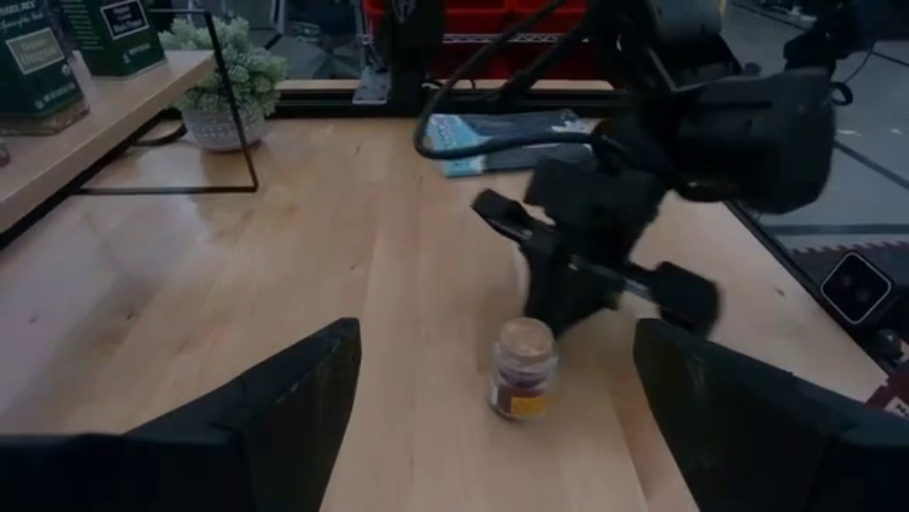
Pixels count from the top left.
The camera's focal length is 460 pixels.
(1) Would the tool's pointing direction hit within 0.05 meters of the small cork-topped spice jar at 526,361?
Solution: no
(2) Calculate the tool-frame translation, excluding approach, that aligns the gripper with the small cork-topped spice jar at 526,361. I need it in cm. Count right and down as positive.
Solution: 2.7, 8.3
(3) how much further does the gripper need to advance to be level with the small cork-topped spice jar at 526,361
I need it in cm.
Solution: 12.3
